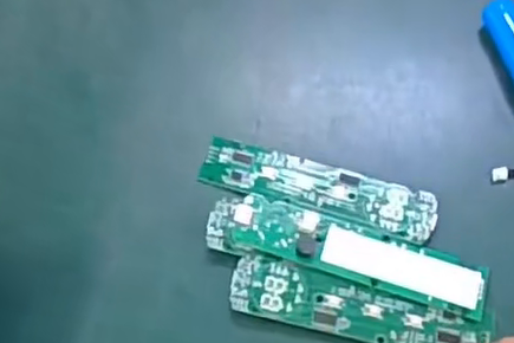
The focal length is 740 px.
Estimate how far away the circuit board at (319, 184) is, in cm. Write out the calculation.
Edges: (204, 158), (437, 222)
Physical size ≈ 11.7 cm
Size in pixels = √((437 - 204)² + (222 - 158)²) = 242 px
Distance from the camera = focal length · physical size / size in pixels = 740 · 11.7 / 242 = 35.8 cm
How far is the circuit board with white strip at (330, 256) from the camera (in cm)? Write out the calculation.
Edges: (210, 215), (485, 288)
Physical size ≈ 13.1 cm
Size in pixels = √((485 - 210)² + (288 - 215)²) = 285 px
Distance from the camera = focal length · physical size / size in pixels = 740 · 13.1 / 285 = 34.0 cm
